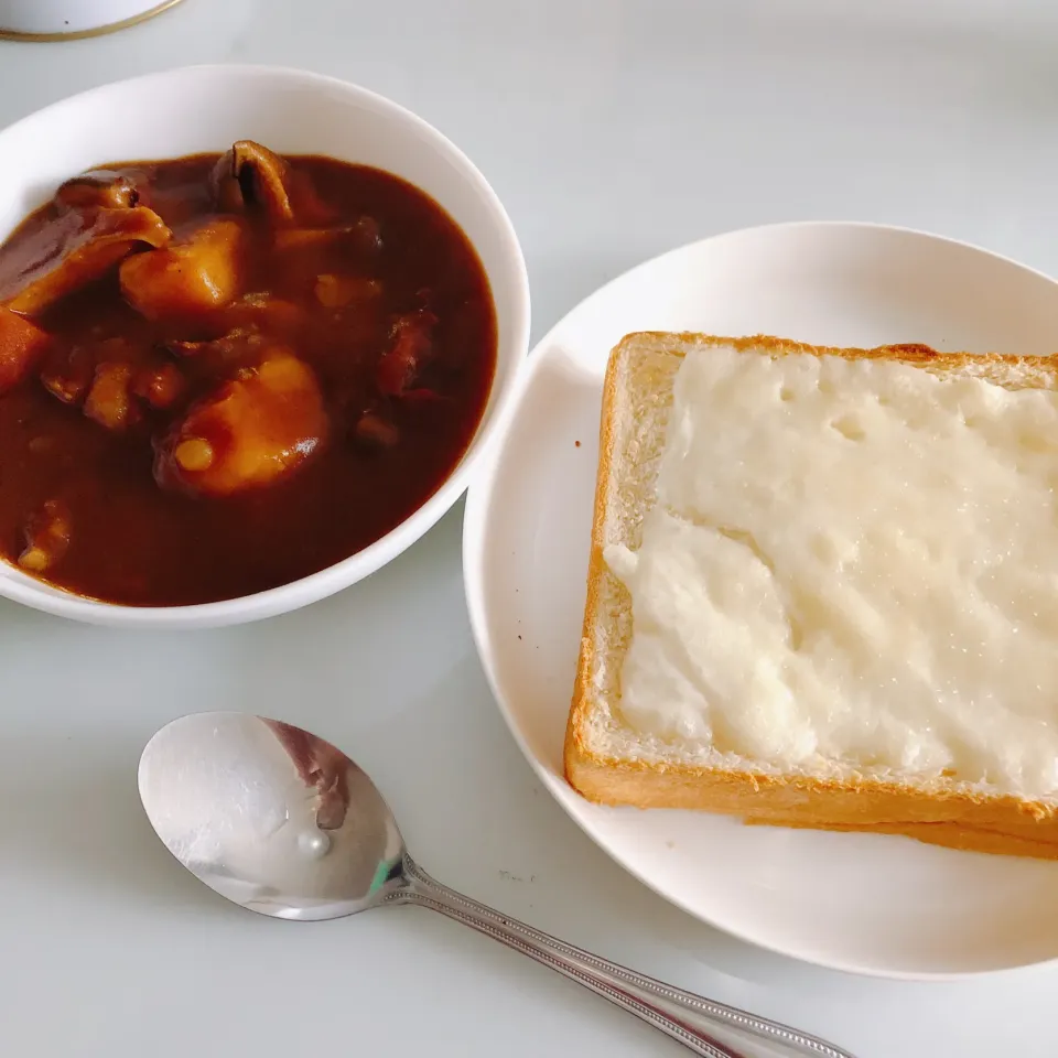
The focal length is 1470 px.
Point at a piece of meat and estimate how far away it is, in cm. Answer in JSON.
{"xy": [247, 430], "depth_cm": 37.0}
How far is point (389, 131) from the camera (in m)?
0.42
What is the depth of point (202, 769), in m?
0.38
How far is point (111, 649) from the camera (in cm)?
40.2
